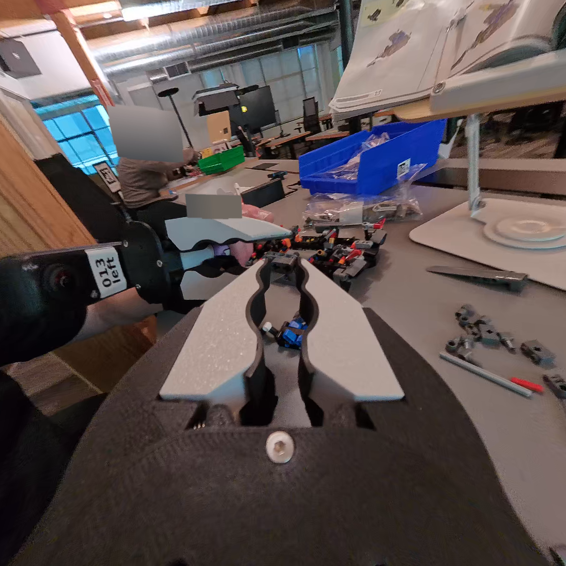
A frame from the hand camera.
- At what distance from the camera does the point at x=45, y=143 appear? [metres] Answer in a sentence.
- The point at x=45, y=143 sits 4.04 m from the camera.
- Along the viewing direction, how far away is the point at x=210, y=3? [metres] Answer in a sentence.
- In this image, the depth of the point at x=210, y=3 is roughly 3.49 m.
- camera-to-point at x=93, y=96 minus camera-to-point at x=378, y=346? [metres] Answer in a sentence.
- From the camera, the point at x=93, y=96 is more distant than the point at x=378, y=346 by 4.61 m.
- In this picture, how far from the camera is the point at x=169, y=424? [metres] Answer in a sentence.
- The point at x=169, y=424 has a depth from the camera of 0.06 m.
